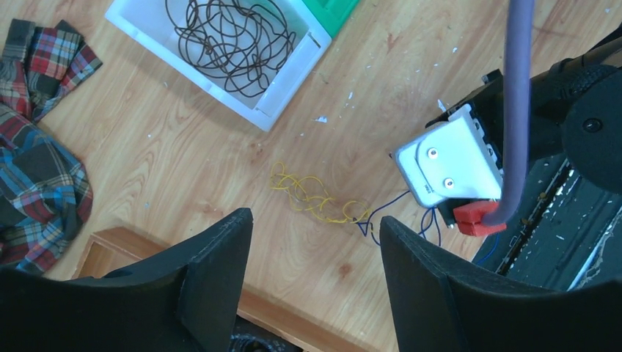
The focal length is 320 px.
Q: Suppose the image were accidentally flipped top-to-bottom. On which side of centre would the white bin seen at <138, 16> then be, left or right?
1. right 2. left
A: 2
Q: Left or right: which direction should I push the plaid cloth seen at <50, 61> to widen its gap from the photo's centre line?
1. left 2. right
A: 1
